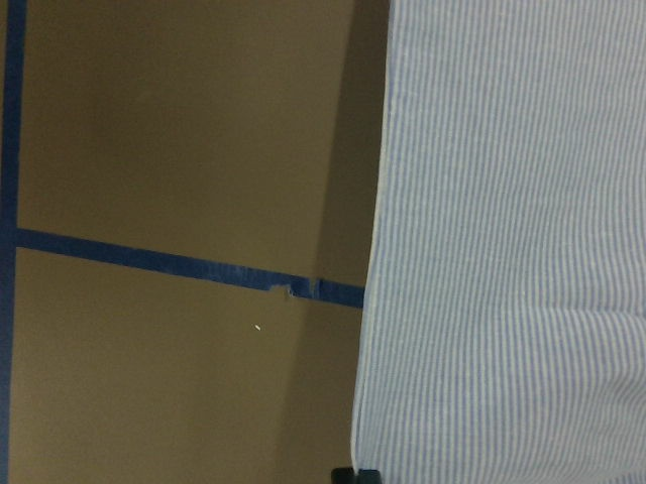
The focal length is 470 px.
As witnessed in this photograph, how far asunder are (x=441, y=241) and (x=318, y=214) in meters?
0.056

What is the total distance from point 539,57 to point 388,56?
6.3 centimetres

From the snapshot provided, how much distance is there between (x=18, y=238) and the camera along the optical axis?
0.239 meters

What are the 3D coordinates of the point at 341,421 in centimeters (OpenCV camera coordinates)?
(0.9, 8.7, 23.0)

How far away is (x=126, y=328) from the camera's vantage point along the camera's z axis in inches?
9.35

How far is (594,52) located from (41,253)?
0.273 m

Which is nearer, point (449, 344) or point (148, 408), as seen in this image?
point (449, 344)

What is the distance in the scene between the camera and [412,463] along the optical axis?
0.185 m

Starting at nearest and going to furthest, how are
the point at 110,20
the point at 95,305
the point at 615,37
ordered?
the point at 615,37
the point at 110,20
the point at 95,305

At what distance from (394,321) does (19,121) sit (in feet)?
0.668

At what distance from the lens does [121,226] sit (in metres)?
0.230

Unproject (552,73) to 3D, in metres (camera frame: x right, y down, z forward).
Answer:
(0.096, -0.072, 0.196)

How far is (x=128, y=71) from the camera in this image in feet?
0.713

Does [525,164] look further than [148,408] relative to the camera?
No

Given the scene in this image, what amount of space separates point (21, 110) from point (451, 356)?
9.16 inches

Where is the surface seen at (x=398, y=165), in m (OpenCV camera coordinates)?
(0.031, -0.033, 0.198)

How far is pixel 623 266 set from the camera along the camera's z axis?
8.04 inches

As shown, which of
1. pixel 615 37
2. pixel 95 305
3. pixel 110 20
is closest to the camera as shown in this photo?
pixel 615 37

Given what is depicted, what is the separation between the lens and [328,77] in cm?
20.4

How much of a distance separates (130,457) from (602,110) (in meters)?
0.284

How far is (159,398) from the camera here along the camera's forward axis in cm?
24.1

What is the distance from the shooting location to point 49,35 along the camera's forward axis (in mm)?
220

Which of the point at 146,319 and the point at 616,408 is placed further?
the point at 146,319
